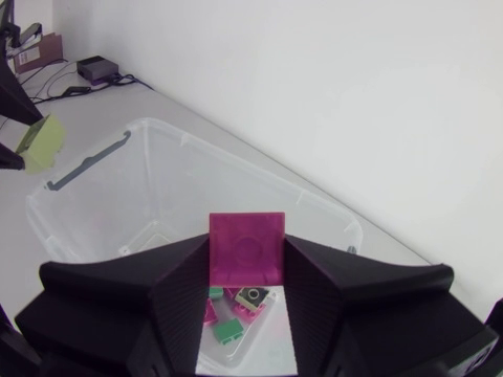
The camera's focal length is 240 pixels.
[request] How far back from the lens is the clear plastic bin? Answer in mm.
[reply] ~310 mm
